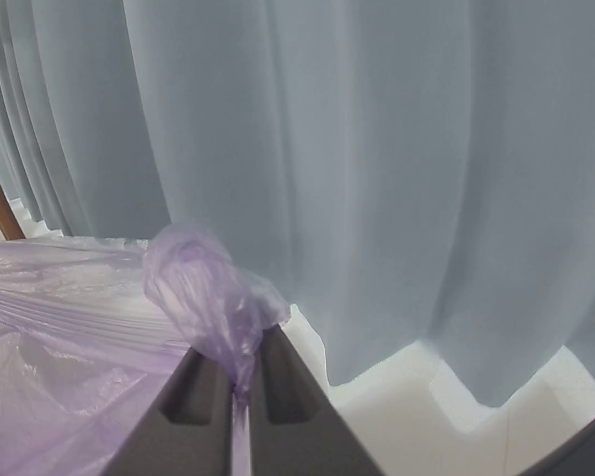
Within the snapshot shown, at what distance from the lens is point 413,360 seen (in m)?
0.380

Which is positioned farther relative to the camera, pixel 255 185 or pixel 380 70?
pixel 255 185

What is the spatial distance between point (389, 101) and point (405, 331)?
25.6 cm

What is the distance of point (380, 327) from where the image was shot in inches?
11.87

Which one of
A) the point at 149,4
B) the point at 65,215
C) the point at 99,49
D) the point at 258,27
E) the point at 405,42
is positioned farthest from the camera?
the point at 65,215

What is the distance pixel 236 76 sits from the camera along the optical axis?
24.0 cm

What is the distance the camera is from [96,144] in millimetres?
322

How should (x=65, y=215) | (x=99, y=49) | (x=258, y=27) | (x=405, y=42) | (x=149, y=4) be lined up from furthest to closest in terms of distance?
(x=65, y=215)
(x=99, y=49)
(x=258, y=27)
(x=149, y=4)
(x=405, y=42)

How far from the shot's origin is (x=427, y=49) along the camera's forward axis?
0.155 meters

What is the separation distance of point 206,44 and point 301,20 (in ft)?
0.310

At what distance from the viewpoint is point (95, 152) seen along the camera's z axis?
32.7 centimetres

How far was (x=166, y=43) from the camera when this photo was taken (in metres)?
0.194

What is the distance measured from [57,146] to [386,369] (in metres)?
0.650

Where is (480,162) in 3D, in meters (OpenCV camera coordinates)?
(0.158, -0.055, 0.223)

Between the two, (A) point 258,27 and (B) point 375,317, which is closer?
(A) point 258,27

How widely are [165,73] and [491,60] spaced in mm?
273

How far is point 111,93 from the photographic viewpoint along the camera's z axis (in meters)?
0.297

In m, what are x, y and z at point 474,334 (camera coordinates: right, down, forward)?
(0.194, 0.112, 0.299)

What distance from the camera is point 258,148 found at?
0.289 m

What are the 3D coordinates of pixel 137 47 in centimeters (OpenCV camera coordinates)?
(-14.2, -16.8, 19.2)

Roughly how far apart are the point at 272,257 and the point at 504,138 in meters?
0.284

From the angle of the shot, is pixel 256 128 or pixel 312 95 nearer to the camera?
pixel 312 95

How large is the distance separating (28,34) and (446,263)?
0.694 m
